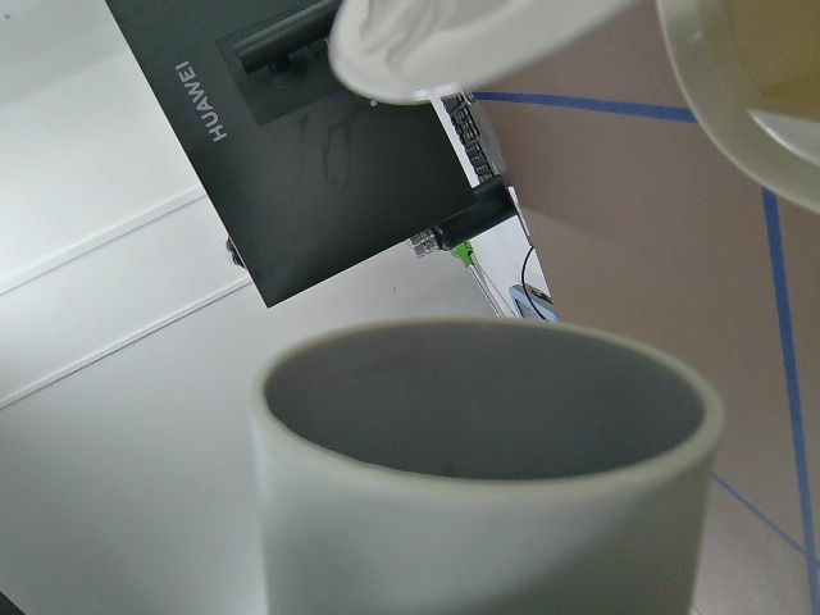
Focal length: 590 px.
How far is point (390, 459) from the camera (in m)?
0.14
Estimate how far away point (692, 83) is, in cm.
17.4
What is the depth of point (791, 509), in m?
0.51
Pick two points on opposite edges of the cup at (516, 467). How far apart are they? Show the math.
Actual size: about 7.5 cm
Opposite edges: (256, 467), (709, 467)
Size in the image = 709 - 256 = 453 px
